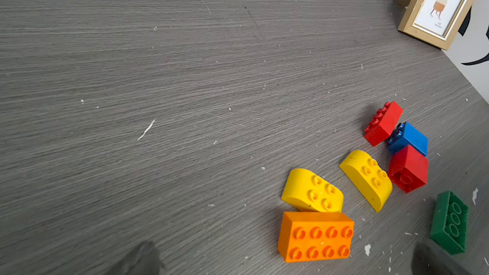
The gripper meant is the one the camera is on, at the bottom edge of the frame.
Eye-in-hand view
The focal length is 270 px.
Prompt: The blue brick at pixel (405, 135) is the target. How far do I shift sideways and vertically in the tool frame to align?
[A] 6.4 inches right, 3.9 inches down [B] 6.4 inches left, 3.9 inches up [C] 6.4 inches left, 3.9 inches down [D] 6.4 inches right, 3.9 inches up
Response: A

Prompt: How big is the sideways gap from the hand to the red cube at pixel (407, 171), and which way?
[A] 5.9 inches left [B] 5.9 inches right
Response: B

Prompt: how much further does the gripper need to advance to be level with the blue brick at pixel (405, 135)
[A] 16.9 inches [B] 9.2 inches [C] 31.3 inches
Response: B

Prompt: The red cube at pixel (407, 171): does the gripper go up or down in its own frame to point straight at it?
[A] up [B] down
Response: B

